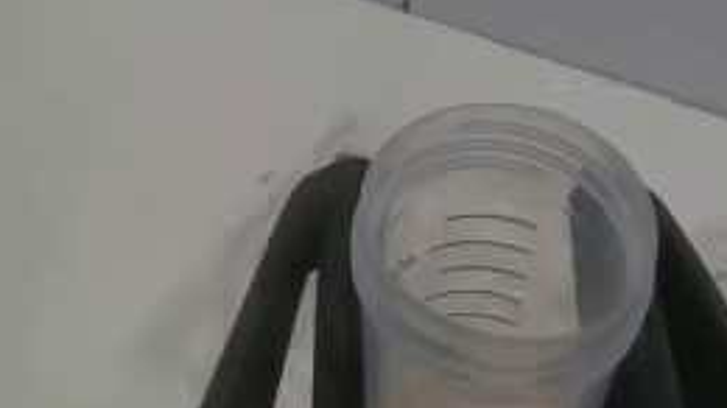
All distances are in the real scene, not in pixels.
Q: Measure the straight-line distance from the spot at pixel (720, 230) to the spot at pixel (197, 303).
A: 8.7 inches
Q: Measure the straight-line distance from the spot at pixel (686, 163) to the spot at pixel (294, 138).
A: 7.1 inches
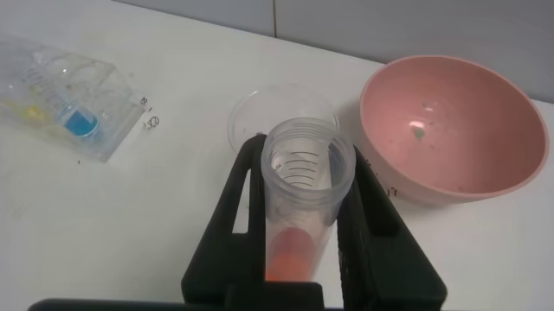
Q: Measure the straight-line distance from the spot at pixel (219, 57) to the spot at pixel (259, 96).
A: 3.7 inches
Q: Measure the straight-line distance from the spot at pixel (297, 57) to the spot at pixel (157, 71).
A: 7.6 inches
